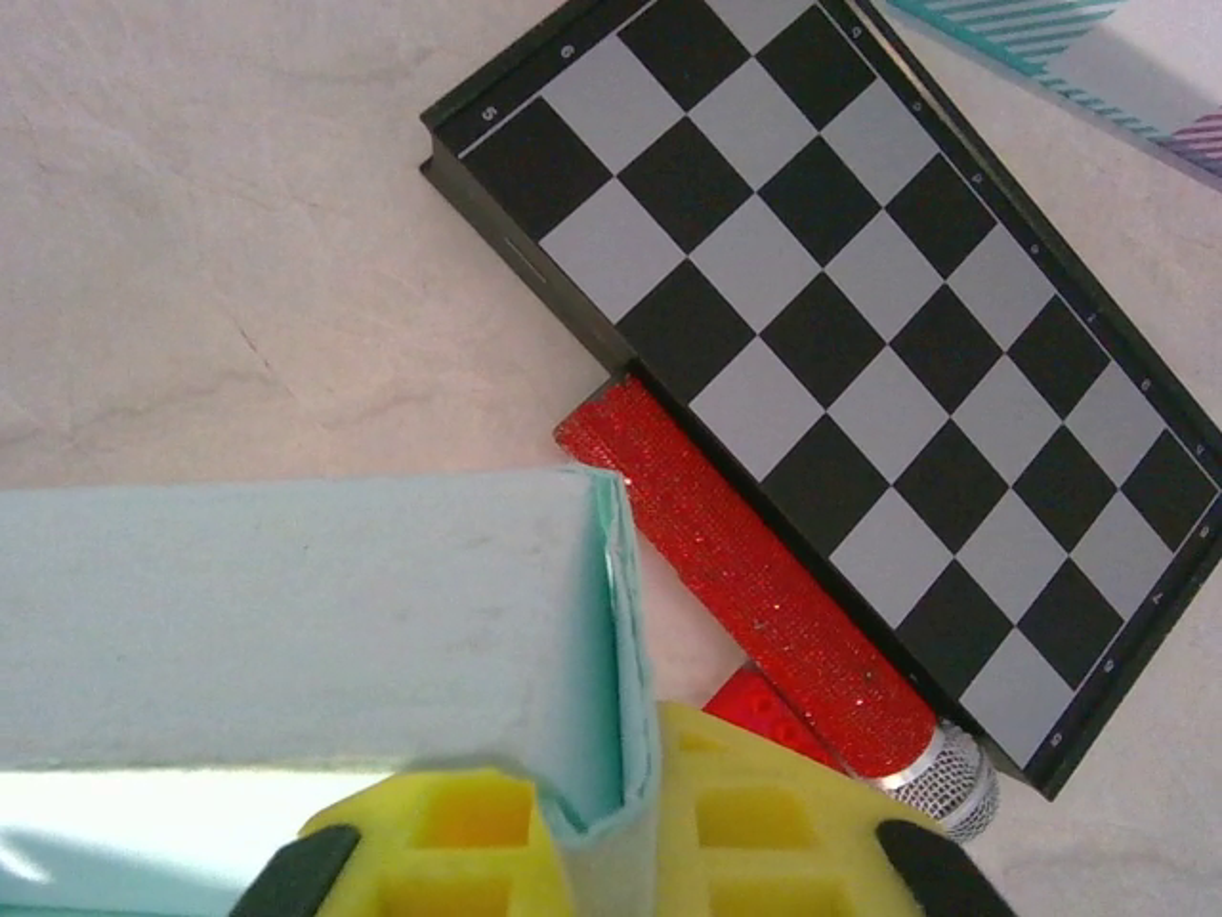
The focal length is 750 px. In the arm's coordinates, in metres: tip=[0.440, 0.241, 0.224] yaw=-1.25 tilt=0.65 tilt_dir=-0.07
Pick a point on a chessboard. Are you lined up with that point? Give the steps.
Chessboard: pixel (745, 195)
Going straight down, the gripper lands at: (477, 631)
Error right in the image ≈ 0.099 m
Error up in the image ≈ 0.162 m
Image right, in the arm's axes = (cos(yaw), sin(yaw)) = (cos(-1.25), sin(-1.25)) = (0.315, -0.949)
Image up, in the arm's axes = (-sin(yaw), cos(yaw)) = (0.949, 0.315)
Move = error right * image right + error up * image up = 0.099 * (0.315, -0.949) + 0.162 * (0.949, 0.315) = (0.185, -0.043) m
Goal = tip + move = (0.440, 0.241) + (0.185, -0.043) = (0.625, 0.198) m
Length of the move = sqrt(0.185^2 + (-0.043)^2) = 0.190 m
Lined up (within 0.02 m)? 0.190 >= 0.02, so no
